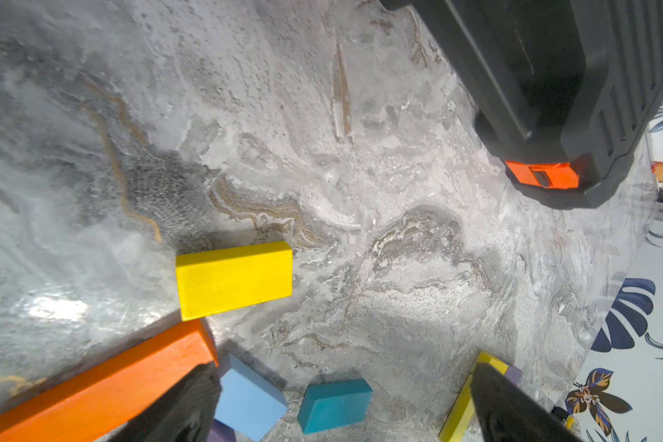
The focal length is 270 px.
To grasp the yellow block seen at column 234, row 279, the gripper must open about 3.3 cm.
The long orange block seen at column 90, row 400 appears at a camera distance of 12.9 cm.
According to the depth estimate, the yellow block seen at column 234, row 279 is 14.8 cm from the camera.
